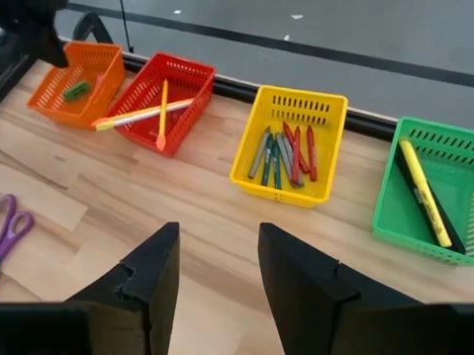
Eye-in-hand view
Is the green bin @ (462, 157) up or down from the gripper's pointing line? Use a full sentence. In the gripper's frame, the vertical direction toward the green bin @ (462, 157) is down.
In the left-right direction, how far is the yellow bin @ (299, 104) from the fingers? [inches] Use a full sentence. The sideways correction needed to align the end effector with the yellow bin @ (299, 104) is 5.3in to the right.
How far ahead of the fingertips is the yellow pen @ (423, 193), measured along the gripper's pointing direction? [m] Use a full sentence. Moving straight along its axis, the tool tip reaches the level of the yellow pen @ (423, 193) after 0.235m.
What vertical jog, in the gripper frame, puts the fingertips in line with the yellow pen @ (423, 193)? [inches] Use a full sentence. The gripper's vertical error to the yellow pen @ (423, 193), expressed in its own frame, is 3.4in down.
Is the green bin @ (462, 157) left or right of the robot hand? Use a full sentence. Relative to the end effector, the green bin @ (462, 157) falls on the right.
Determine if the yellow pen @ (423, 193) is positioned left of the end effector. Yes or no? no
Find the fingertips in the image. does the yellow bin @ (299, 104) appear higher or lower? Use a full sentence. In the image, the yellow bin @ (299, 104) appears higher than the fingertips.
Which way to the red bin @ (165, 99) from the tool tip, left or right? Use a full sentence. With respect to the fingers, the red bin @ (165, 99) is located on the left.
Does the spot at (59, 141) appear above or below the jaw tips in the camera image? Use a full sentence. In the camera image, the spot at (59, 141) is above the jaw tips.
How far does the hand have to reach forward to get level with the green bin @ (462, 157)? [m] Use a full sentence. Measured along the approach axis, the fingertips are short of the green bin @ (462, 157) by 0.267m.
